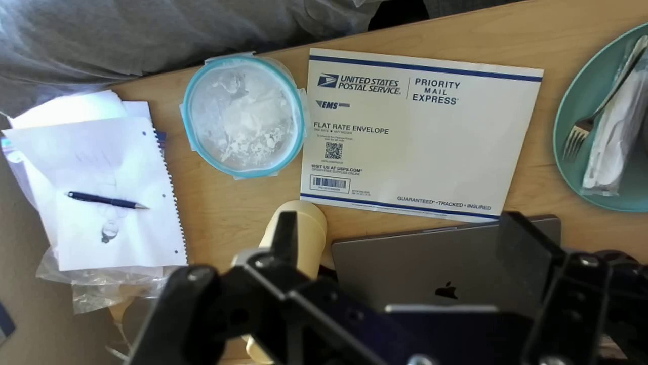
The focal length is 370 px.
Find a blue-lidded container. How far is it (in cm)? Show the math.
Position in the image: (243, 116)
Opposite edges: (235, 54), (250, 178)
Size in pixels = sqrt((250 - 235)^2 + (178 - 54)^2) = 125 px
Real size ≈ 15.9 cm
Distance = focal length * real size / size in pixels = 370 * 15.9 / 125 = 47.1 cm
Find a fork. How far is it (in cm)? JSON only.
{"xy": [582, 132], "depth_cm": 50.5}
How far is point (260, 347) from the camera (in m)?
0.112
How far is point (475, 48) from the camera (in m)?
0.491
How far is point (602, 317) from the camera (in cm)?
8.6
